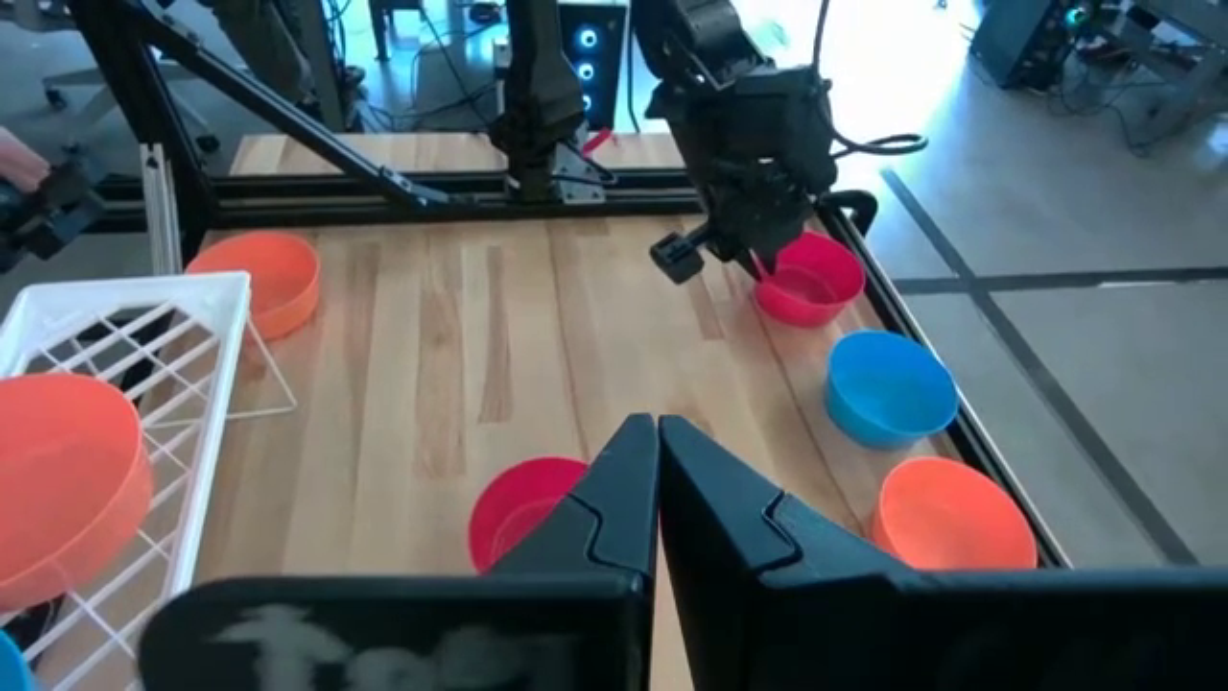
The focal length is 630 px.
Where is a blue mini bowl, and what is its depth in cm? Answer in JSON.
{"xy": [893, 396], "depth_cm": 60.6}
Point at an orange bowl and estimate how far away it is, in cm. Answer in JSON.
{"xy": [73, 463], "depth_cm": 31.9}
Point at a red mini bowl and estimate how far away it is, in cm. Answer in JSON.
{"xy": [816, 281], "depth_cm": 71.1}
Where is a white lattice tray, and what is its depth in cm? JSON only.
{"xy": [79, 327], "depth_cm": 40.3}
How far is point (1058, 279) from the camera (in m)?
2.214
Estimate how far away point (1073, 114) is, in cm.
308.2
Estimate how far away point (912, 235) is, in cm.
231.2
